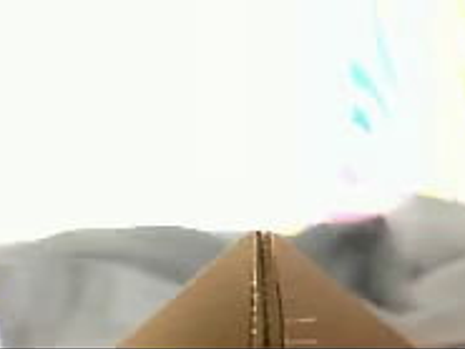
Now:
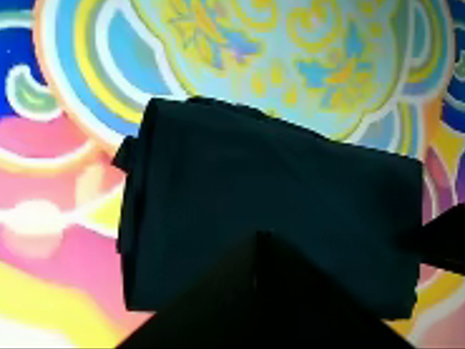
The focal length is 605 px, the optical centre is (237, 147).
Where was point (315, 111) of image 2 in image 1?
[165, 189]
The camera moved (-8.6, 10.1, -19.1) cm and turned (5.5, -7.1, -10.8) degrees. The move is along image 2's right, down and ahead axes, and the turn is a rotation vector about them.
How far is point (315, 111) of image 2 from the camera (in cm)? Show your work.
In image 1: (165, 189)
Lens distortion: small
With the camera's turn undone = (165, 189) rotated by (-5.5, 7.1, 10.8) degrees = (227, 240)
Parallax in y = 240 - 111 = 129 px
Pixels from centre = 240 - 147 = 93 px
Depth = (focal length × move down - pixels from centre × move ahead) / parallax = (605 × 10.1 - 93 × (-19.1)) / 129 = (6110.5 - (-1776.3)) / 129 = 7886.8 / 129 = 61.1 cm
